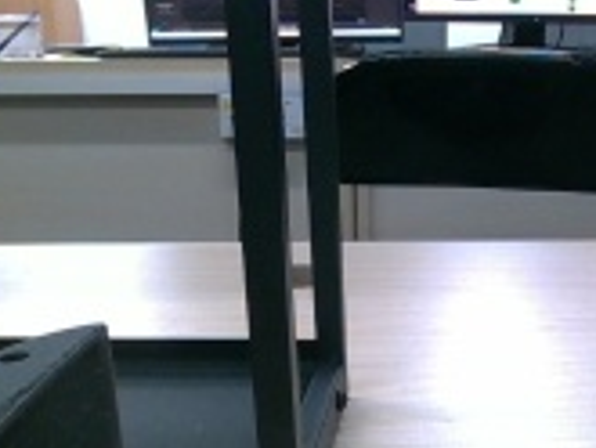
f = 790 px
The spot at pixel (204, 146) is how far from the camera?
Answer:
67.4 in
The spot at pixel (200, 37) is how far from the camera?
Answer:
79.3 in
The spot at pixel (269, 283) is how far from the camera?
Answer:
7.9 in
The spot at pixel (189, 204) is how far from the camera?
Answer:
68.7 in
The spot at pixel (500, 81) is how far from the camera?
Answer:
38.0 in
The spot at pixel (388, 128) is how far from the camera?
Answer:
40.8 in
